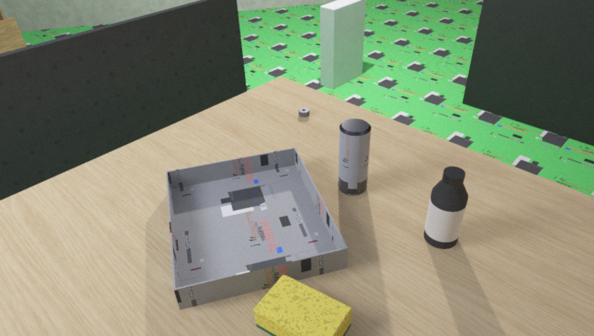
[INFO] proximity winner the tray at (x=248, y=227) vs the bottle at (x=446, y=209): The bottle
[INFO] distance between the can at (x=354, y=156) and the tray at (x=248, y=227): 213 mm
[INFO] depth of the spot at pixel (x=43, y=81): 952 mm
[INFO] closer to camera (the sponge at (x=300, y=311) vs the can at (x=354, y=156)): The sponge
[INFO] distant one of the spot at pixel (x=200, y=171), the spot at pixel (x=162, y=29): The spot at pixel (x=162, y=29)
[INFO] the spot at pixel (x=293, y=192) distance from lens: 799 mm
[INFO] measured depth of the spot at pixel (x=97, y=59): 1018 mm
